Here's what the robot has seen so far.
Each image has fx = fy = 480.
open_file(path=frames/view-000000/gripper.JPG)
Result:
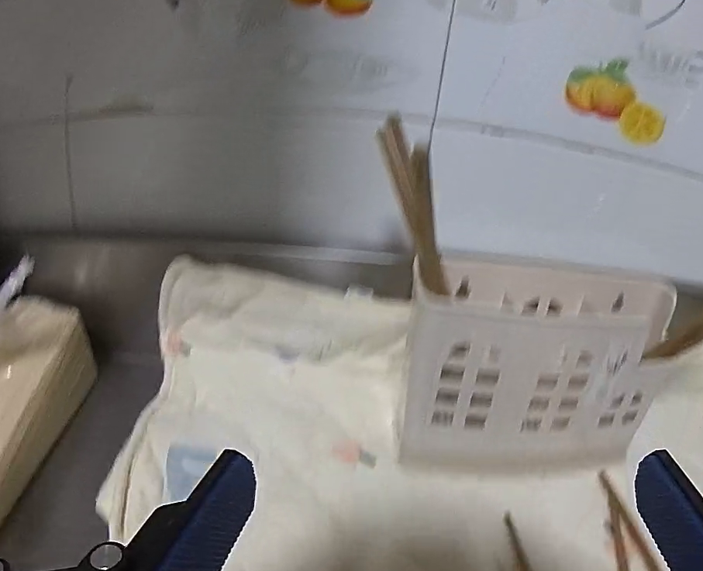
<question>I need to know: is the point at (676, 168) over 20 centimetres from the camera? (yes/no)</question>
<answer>yes</answer>
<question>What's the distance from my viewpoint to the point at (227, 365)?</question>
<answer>Somewhere near 38.8 centimetres.</answer>
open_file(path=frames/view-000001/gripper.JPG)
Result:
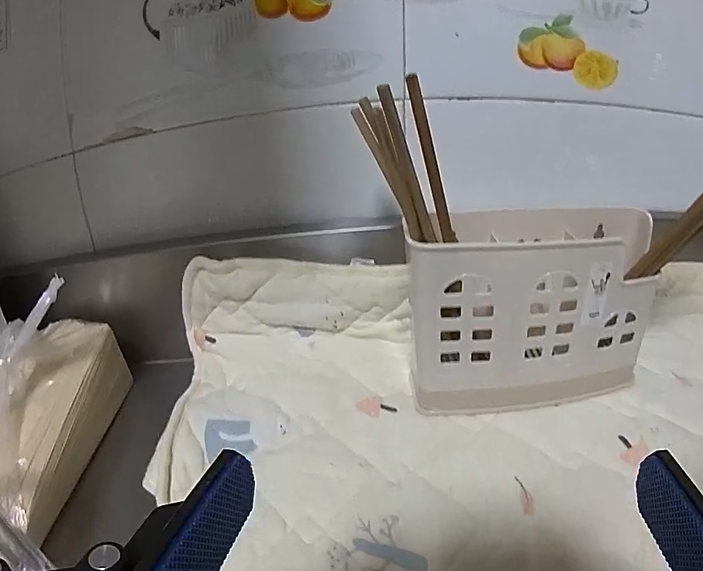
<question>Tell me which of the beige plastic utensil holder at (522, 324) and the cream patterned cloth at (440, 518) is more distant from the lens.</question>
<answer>The beige plastic utensil holder is the farther one.</answer>
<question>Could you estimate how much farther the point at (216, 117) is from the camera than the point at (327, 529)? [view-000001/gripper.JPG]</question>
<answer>13.2 centimetres more distance.</answer>
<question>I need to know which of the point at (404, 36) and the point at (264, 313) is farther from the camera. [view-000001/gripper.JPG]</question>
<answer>The point at (264, 313) is more distant.</answer>
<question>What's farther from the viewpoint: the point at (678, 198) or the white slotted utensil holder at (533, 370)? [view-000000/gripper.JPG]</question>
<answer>My answer is the point at (678, 198).</answer>
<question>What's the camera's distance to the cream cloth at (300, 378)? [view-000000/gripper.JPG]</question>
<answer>I'd say 39.1 centimetres.</answer>
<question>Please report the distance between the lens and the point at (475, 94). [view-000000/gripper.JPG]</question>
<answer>Estimated at 34.3 centimetres.</answer>
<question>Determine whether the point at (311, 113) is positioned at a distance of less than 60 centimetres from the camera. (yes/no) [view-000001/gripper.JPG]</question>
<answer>yes</answer>
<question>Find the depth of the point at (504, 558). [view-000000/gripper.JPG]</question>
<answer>The depth is 25.6 centimetres.</answer>
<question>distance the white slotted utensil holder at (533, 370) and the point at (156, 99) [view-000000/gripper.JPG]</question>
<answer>It's about 35.9 centimetres.</answer>
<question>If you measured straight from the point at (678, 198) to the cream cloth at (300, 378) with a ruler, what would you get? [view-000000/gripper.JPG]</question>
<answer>Best guess: 37.9 centimetres.</answer>
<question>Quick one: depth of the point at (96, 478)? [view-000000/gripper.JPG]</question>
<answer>Roughly 30.5 centimetres.</answer>
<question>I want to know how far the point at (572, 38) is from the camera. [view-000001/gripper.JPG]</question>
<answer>It's 35.7 centimetres away.</answer>
